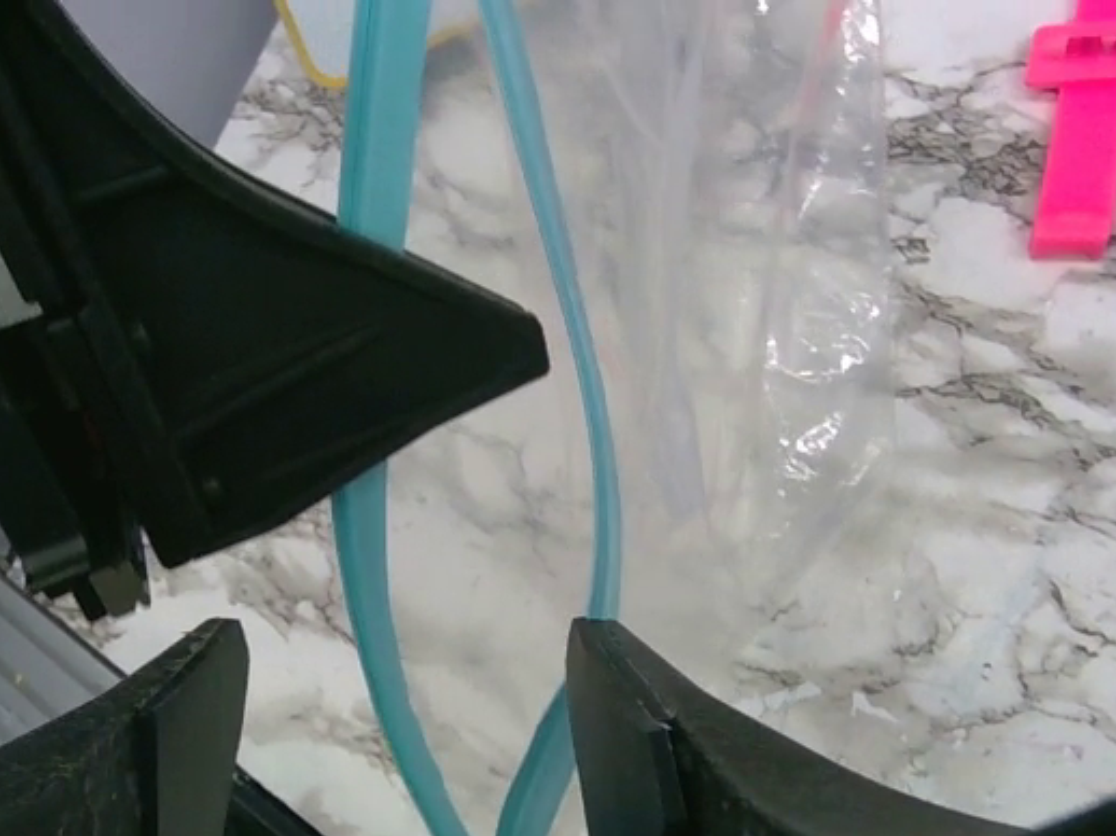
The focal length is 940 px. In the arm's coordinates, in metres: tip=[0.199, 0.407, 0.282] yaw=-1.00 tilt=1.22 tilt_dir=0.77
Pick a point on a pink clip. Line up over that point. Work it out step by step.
Pink clip: at (1112, 52)
Going straight down, the gripper lands at: (746, 737)
Offset right in the image ≈ 0.167 m
Offset up in the image ≈ 0.246 m
Image right, in the arm's axes = (cos(yaw), sin(yaw)) = (cos(-1.00), sin(-1.00)) = (0.540, -0.841)
Image up, in the arm's axes = (-sin(yaw), cos(yaw)) = (0.841, 0.540)
Move = offset right · image right + offset up · image up = 0.167 · (0.540, -0.841) + 0.246 · (0.841, 0.540) = (0.297, -0.008) m
New position = tip + move = (0.199, 0.407) + (0.297, -0.008) = (0.496, 0.399) m
Distance to move = √(0.297² + (-0.008)²) = 0.297 m
Already lined up (within 0.02 m)? 0.297 ≥ 0.02, so no
